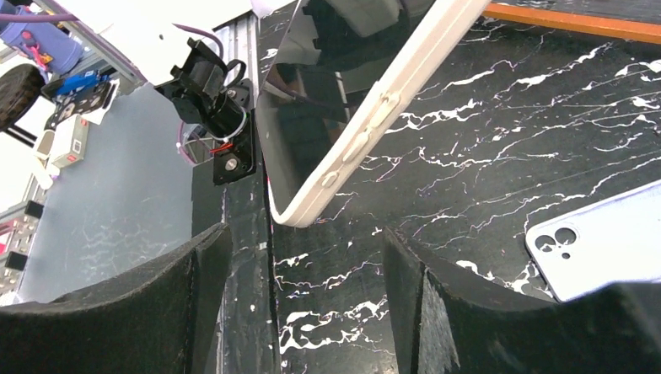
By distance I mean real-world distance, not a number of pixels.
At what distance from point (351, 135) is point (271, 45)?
61.3 cm

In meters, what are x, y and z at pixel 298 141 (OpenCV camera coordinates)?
(-0.011, -0.015, 0.122)

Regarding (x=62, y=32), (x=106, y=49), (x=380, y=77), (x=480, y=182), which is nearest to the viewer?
(x=380, y=77)

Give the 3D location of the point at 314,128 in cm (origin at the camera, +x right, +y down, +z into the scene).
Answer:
(-0.5, -1.8, 11.3)

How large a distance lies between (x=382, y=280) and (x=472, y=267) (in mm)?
88

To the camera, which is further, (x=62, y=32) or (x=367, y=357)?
(x=62, y=32)

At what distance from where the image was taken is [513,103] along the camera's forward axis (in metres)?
0.410

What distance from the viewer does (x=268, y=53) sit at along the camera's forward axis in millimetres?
641

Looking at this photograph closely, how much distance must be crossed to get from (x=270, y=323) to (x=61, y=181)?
0.599 m

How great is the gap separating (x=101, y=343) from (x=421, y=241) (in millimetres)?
345

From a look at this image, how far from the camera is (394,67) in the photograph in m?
0.082

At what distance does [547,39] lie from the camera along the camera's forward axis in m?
0.431

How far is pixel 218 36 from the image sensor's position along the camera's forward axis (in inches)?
29.02

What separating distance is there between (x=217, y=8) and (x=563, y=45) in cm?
59.2

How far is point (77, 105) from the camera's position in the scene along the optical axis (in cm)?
80.3

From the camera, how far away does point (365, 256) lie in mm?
394

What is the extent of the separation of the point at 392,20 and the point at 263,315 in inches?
15.09

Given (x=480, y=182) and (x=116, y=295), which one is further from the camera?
(x=480, y=182)

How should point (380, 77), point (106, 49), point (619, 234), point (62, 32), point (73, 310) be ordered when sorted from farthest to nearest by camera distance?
1. point (62, 32)
2. point (106, 49)
3. point (619, 234)
4. point (380, 77)
5. point (73, 310)

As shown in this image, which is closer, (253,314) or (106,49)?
(253,314)

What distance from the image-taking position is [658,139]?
1.106 feet

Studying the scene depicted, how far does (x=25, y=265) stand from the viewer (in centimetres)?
64.2

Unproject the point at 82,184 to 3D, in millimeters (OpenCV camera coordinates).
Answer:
(-478, -4, 689)
